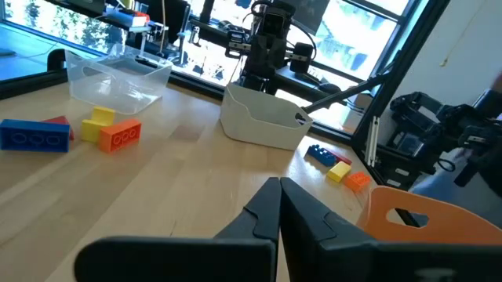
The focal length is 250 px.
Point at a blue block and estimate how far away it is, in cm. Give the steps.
Position in the image: (27, 135)
Edges: (34, 150), (35, 121)
Apparent size = √((35 - 34)² + (150 - 121)²) = 29 px
Actual size ≈ 3.7 cm
Distance = focal length · actual size / apparent size = 250 · 3.7 / 29 = 31.9 cm
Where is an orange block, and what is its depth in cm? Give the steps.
Position in the image: (121, 134)
Edges: (99, 142), (140, 129)
Apparent size = √((140 - 99)² + (142 - 129)²) = 43 px
Actual size ≈ 6.6 cm
Distance = focal length · actual size / apparent size = 250 · 6.6 / 43 = 38.4 cm
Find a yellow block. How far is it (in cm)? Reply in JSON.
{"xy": [339, 171], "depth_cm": 55.3}
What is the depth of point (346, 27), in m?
3.364
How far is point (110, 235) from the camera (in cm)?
25.4
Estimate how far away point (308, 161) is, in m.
0.590
